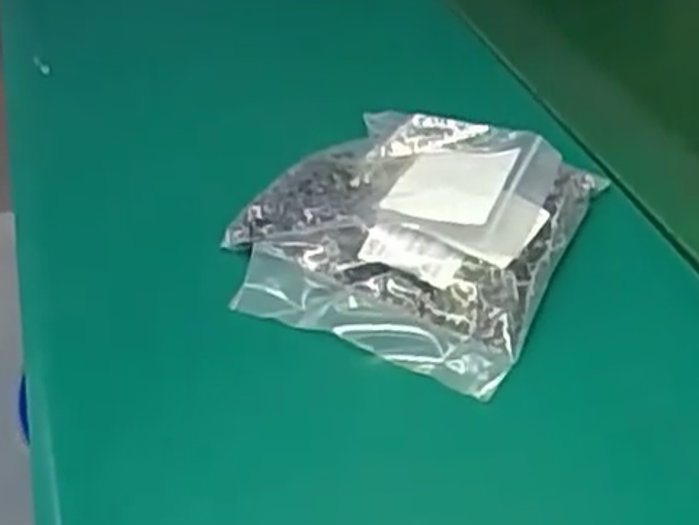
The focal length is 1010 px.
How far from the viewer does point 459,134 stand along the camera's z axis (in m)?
0.500

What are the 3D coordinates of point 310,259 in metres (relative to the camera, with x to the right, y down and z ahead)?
(-0.018, -0.001, 0.462)

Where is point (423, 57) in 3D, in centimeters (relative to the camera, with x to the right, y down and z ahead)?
(6.7, -18.5, 91.6)

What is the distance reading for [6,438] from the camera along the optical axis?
0.907 m

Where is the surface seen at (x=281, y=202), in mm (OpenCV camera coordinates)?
(-33, -29, 490)

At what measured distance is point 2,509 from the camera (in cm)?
88.3

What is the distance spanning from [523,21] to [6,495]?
624 mm

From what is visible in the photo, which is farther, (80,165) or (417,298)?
(80,165)

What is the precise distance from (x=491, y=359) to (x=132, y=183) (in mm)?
665

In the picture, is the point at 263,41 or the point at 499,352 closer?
the point at 499,352

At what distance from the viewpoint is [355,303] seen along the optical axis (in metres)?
0.446

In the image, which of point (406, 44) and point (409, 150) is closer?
point (409, 150)

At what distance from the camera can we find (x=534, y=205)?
46.2 cm

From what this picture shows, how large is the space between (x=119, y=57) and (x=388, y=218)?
580mm

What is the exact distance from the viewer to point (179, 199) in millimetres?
990

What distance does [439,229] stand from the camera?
0.450 meters

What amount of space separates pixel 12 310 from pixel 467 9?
507 millimetres

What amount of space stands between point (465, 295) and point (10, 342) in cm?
61.2

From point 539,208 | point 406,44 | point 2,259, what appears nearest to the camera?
point 539,208

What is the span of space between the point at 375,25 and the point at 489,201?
464mm

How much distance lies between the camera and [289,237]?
471mm

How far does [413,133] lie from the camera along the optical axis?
503 mm

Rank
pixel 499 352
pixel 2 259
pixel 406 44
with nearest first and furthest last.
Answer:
1. pixel 499 352
2. pixel 406 44
3. pixel 2 259
